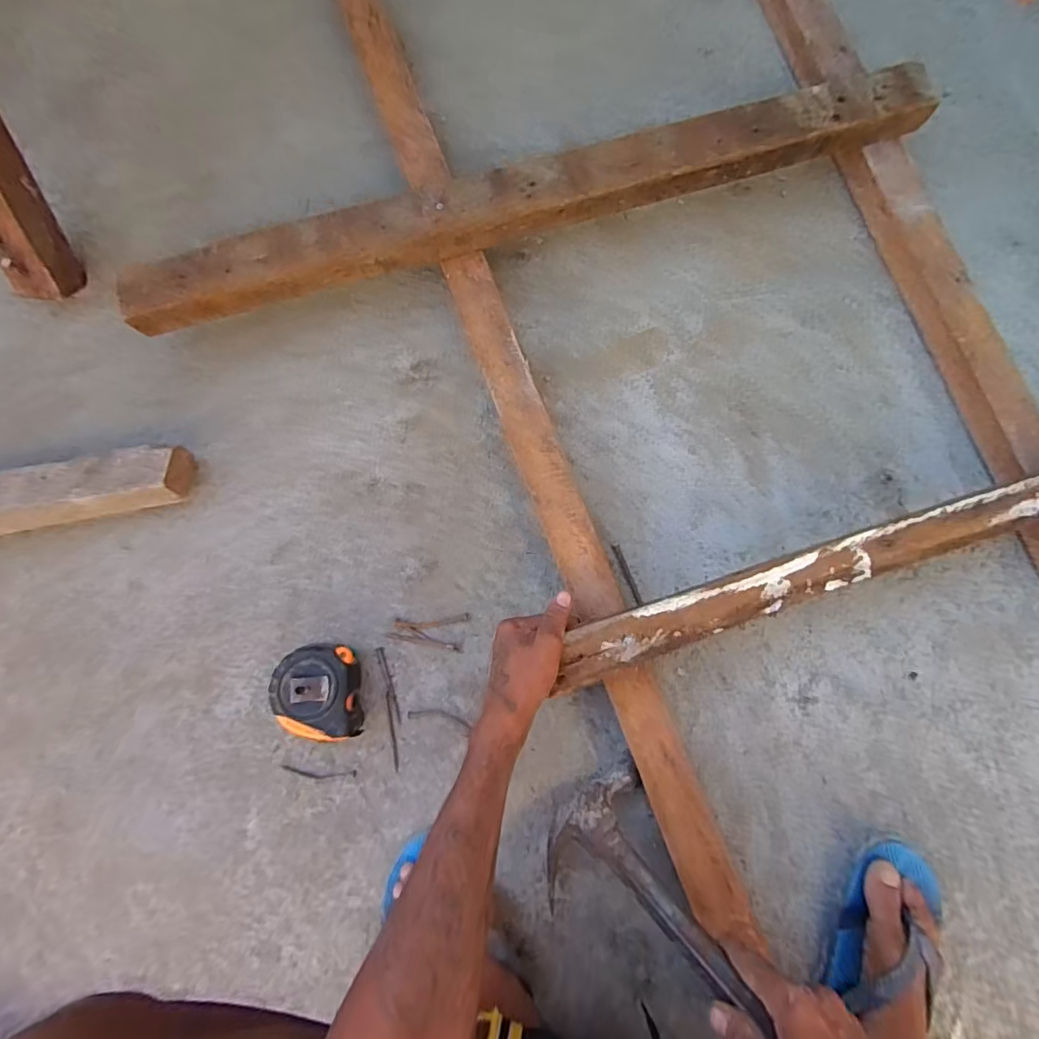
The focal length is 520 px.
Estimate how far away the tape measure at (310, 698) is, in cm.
51.3
